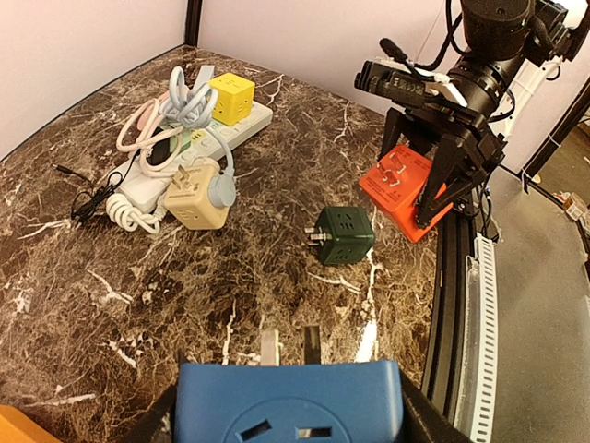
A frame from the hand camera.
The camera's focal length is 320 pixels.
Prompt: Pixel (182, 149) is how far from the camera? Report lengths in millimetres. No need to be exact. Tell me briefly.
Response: It's roughly 420 millimeters from the lens.

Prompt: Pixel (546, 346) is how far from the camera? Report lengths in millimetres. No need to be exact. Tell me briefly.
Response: It's roughly 383 millimeters from the lens.

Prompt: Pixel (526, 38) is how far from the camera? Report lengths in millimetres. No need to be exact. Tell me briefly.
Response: It's roughly 205 millimeters from the lens.

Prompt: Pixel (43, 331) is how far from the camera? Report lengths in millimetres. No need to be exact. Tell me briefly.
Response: It's roughly 257 millimeters from the lens.

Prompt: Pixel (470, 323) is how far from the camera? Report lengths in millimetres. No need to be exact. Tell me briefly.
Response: It's roughly 385 millimeters from the lens.

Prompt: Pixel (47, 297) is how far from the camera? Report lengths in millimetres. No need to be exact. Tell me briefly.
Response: It's roughly 281 millimeters from the lens.

